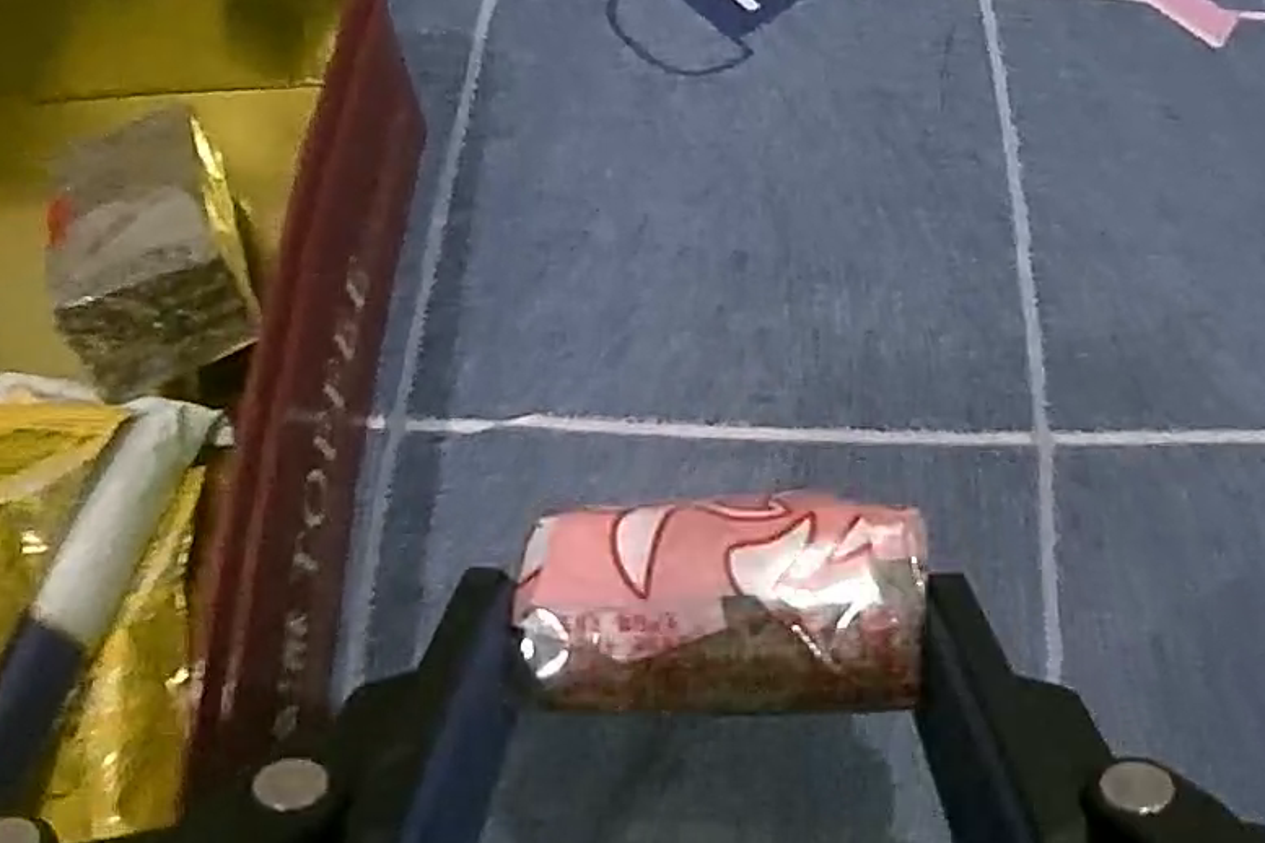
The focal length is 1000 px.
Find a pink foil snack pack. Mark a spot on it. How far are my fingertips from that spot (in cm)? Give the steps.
Where the fingertips would meet: pixel (711, 585), depth ≈ 13.1 cm
Pink foil snack pack: pixel (723, 588), depth ≈ 10.7 cm
Forward = object depth − fingertip depth = 10.7 − 13.1 = -2.4 cm
Right of the fingertips ≈ 0.1 cm
Down from the fingertips ≈ -0.6 cm
Total distance = √(forward² + right² + down²) = √((-2.4)² + 0.1² + (-0.6)²) = 2.5 cm
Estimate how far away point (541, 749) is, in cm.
15.8
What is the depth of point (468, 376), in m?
0.19
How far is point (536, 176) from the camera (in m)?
0.21
